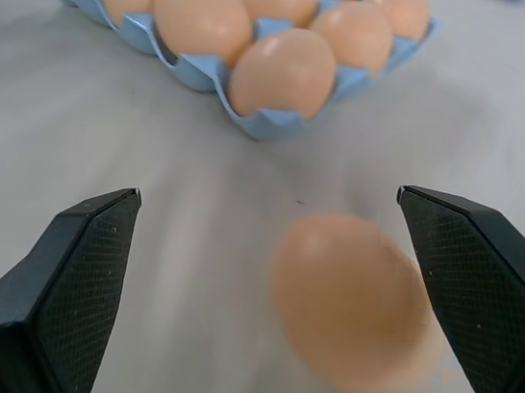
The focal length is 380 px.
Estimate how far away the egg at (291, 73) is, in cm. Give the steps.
Real size ≈ 4.5 cm
Edges: (233, 70), (335, 76)
Size in pixels = √((335 − 233)² + (76 − 70)²) = 102 px
Distance = focal length × real size ÷ size in pixels = 380 × 4.5 ÷ 102 = 16.8 cm
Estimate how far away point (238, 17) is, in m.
0.184
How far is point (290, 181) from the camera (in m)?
0.172
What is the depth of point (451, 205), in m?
0.080
